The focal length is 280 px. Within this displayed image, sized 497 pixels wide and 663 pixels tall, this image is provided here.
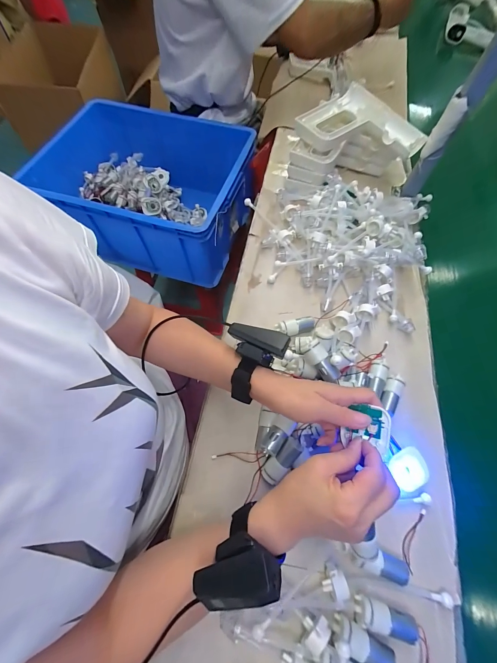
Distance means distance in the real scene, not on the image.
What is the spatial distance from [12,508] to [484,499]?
85.4 centimetres

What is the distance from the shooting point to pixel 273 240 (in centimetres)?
52.6

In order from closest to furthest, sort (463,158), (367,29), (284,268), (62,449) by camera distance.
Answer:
(62,449)
(284,268)
(367,29)
(463,158)

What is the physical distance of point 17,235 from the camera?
0.17 metres

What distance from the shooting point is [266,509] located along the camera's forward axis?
0.863ft

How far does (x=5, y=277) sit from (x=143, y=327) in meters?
0.20

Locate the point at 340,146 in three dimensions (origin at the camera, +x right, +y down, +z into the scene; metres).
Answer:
(0.187, -0.377, 0.562)

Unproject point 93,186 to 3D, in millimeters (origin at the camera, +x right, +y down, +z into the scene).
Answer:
(-475, -442, 843)

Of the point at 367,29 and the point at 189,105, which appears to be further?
the point at 189,105

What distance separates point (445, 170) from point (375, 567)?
1.84 metres

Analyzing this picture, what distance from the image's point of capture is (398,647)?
0.29m

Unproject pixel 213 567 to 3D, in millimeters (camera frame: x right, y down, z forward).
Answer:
(-29, 199, 232)

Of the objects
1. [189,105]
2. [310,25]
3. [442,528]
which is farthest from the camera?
[189,105]

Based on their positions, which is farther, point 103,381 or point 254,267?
point 254,267

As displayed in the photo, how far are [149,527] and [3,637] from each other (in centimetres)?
22.0

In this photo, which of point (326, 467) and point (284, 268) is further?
point (284, 268)

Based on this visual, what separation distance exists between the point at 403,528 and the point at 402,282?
39.3 centimetres

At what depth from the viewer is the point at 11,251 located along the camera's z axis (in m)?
0.17

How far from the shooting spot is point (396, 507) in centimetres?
35.9

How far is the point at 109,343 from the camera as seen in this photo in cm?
24.2

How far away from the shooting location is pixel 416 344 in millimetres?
463

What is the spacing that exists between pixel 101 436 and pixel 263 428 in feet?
0.72

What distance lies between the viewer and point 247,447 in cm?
37.1
